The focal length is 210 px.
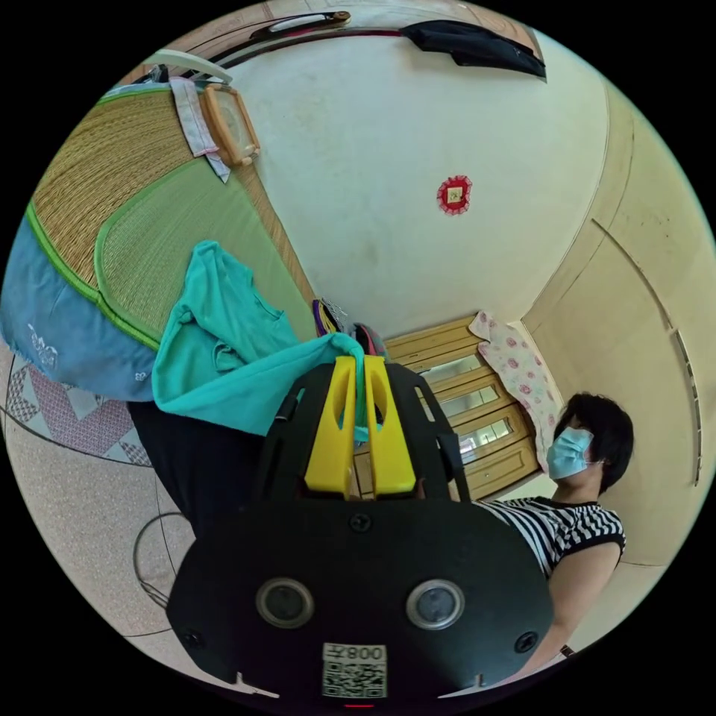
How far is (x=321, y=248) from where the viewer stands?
185.5cm

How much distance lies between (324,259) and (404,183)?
3.532 feet

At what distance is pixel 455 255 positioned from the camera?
7.322ft

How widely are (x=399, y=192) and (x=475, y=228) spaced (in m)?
1.061

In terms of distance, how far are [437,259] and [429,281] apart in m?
0.352

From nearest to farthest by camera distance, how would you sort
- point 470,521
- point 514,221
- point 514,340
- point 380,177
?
point 470,521 < point 380,177 < point 514,221 < point 514,340

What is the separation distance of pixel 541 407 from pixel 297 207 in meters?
3.941

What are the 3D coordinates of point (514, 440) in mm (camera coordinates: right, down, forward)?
(2355, 1171, 2559)

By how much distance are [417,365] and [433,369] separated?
283 mm

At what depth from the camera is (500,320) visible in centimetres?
380.6

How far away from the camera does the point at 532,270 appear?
8.560 ft

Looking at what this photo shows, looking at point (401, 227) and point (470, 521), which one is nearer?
point (470, 521)

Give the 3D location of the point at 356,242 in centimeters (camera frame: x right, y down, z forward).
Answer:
(-3.6, -119.8, 187.2)

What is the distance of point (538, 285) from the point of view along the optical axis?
2.990 m

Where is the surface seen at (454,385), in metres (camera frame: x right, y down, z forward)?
(1.494, 0.357, 3.126)

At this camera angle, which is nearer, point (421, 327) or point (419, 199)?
point (419, 199)

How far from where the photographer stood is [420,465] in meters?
0.067

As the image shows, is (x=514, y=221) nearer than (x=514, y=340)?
Yes

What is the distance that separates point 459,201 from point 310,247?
1.569 m

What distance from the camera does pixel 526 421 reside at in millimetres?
2595

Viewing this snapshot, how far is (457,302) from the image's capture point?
306.0 cm

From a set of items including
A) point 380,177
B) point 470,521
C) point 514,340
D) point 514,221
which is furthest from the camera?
point 514,340

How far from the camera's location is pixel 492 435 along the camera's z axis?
269.6 cm
